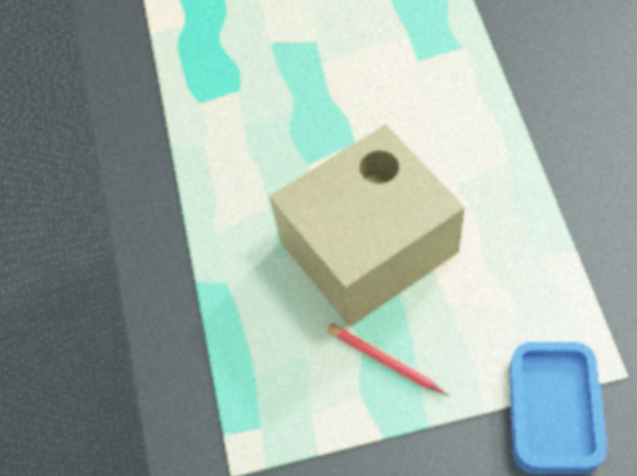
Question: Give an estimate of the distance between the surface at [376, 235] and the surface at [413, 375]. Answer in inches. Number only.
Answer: 3.7

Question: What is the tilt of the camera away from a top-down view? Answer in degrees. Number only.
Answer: 31

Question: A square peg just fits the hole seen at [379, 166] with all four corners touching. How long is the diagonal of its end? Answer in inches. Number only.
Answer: 1.1

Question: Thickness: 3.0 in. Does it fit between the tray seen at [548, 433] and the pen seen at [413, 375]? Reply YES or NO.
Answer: NO

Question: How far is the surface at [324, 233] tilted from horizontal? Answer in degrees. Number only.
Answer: 0

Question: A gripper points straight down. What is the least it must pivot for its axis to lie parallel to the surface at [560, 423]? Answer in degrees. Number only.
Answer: 90

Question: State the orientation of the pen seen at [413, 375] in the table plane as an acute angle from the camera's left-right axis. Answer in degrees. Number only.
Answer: 34

